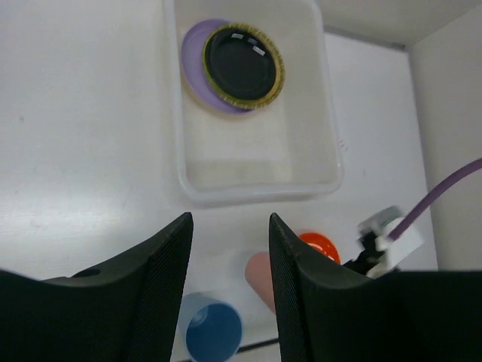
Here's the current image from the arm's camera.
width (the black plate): 14.8 cm
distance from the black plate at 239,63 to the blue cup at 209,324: 47.9 cm
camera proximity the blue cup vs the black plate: the blue cup
